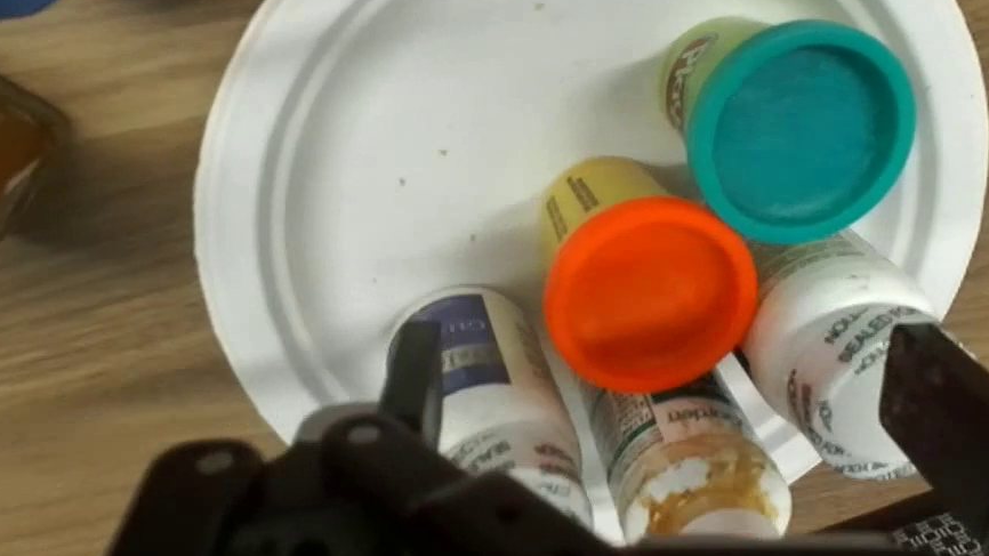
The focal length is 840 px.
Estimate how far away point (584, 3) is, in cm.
22.2
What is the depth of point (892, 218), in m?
0.26
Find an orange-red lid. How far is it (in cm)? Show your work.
Location: (652, 293)
Edges: (568, 361), (729, 228)
Size in the image = √((729 - 568)² + (361 - 228)²) = 209 px
Real size ≈ 5.0 cm
Depth = focal length · real size / size in the image = 840 · 5.0 / 209 = 20.1 cm
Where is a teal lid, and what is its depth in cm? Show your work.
Location: (801, 128)
Edges: (781, 245), (791, 22)
Size in the image = √((791 - 781)² + (245 - 22)²) = 223 px
Real size ≈ 5.1 cm
Depth = focal length · real size / size in the image = 840 · 5.1 / 223 = 19.2 cm
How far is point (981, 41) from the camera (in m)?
0.24
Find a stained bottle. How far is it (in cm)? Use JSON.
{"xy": [700, 482], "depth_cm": 19.6}
